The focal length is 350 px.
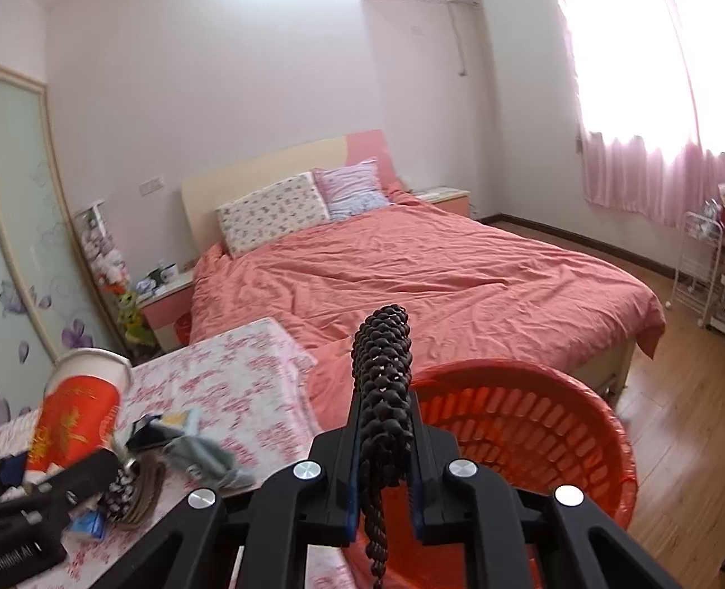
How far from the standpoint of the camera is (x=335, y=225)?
2112mm

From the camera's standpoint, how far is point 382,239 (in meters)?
1.71

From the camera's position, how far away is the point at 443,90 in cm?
250.0

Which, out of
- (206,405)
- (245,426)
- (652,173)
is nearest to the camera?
(245,426)

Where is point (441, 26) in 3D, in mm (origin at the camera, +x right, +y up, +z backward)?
(620, 2348, -2262)

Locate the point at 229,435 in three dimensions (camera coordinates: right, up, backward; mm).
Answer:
(-150, -153, -340)

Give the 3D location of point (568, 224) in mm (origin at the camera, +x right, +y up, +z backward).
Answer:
(1638, 592, -2380)

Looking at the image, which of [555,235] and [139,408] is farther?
[555,235]

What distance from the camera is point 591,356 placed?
747 mm

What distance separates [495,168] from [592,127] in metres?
1.16

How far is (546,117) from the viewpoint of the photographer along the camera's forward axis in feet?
7.14

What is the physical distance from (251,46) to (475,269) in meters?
2.18

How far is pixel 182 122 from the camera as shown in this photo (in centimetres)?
190.2

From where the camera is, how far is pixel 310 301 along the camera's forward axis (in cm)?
124.3

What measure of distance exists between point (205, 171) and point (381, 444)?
2435 millimetres

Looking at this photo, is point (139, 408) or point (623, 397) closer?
point (139, 408)

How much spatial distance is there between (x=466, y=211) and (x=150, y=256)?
7.635 ft

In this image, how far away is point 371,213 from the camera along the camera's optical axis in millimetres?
2153

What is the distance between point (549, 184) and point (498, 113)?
31.87 inches

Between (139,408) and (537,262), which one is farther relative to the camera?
(537,262)

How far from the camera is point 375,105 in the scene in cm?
235.7

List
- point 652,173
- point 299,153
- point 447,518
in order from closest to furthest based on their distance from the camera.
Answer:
point 447,518, point 652,173, point 299,153

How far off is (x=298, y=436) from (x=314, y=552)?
13.4cm
